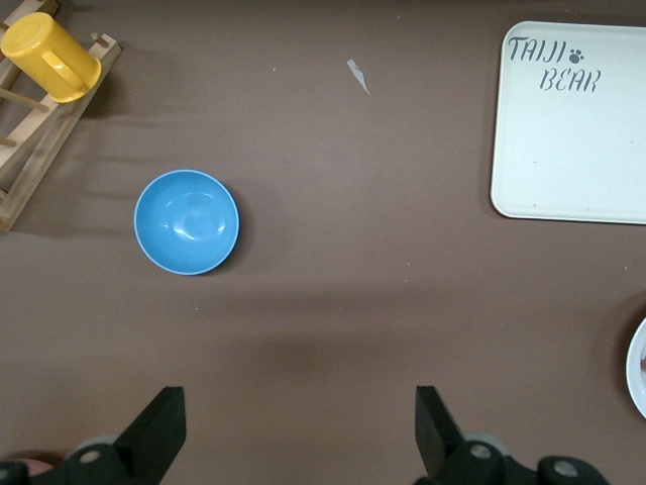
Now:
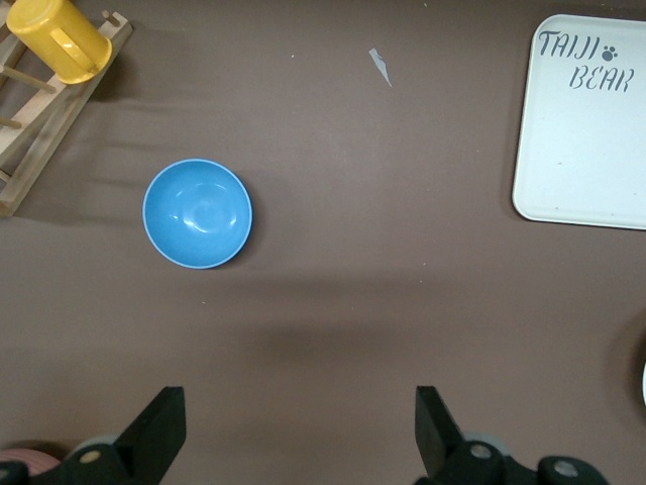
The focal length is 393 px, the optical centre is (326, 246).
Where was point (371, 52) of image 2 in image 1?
[349, 62]
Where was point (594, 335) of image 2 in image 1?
[577, 328]
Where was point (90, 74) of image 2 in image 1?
[80, 92]
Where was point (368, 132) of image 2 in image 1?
[349, 139]
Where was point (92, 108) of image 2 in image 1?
[84, 125]
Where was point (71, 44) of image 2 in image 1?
[61, 66]
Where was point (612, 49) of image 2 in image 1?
[578, 52]
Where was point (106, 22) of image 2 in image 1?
[95, 44]
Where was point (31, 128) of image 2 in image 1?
[26, 146]
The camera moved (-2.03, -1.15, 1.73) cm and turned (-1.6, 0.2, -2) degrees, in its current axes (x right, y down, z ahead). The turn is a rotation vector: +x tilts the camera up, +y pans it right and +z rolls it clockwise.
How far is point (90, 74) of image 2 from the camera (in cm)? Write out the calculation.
In image 1: (80, 92)
Lens distortion: small
Corrected for the turn = (80, 92) rotated by (1.6, -0.2, 2) degrees = (81, 70)
Shift in x = 81 - 90 = -9 px, too small to triangulate
Estimated depth ≈ 44.2 cm
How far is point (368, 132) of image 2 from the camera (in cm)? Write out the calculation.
In image 1: (349, 139)
Lens distortion: small
Corrected for the turn = (349, 139) rotated by (1.6, -0.2, 2) degrees = (352, 128)
Shift in x = 352 - 368 = -16 px
Pixels from centre = 352 - 326 = 26 px
Depth = (focal length × move right - pixels from centre × move ahead) / shift = (393 × (-2.03) - 26 × 1.73) / (-16) = (-797.79 - 44.98) / (-16) = -842.77 / (-16) = 52.7 cm
